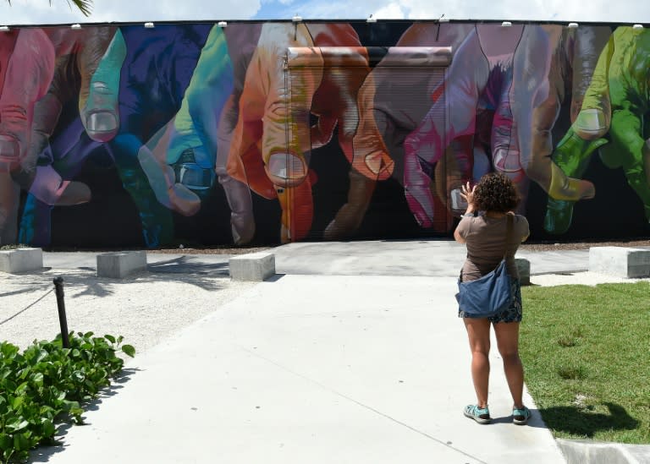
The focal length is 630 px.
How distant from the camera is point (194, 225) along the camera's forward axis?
650 inches

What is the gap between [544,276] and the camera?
34.9 feet

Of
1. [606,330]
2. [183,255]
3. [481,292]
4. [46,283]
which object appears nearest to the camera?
[481,292]

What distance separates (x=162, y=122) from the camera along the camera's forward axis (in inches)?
645

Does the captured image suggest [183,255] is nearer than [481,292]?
No

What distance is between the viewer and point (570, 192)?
1652 cm

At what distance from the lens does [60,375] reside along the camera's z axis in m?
4.58

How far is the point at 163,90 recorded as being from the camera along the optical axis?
53.7 ft

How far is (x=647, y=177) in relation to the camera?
54.7 ft

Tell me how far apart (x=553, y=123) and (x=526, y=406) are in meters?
13.5

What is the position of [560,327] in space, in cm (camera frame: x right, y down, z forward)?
(251, 102, 666)

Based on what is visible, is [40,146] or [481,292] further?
[40,146]

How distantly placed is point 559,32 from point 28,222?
14899mm

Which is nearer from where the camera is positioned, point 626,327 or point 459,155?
point 626,327

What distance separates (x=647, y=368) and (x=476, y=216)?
7.79 feet

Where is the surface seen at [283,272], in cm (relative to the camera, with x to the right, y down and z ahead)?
(-76, 73, 1127)

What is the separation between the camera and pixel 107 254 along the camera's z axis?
11039 mm

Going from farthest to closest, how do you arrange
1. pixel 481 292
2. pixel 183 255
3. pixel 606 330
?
1. pixel 183 255
2. pixel 606 330
3. pixel 481 292

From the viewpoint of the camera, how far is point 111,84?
54.1ft

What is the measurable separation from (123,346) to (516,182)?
13117 mm

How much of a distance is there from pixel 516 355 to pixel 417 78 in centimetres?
1310

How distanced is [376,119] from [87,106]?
761cm

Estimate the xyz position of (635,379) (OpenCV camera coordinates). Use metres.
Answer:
(2.43, 1.16, 4.89)
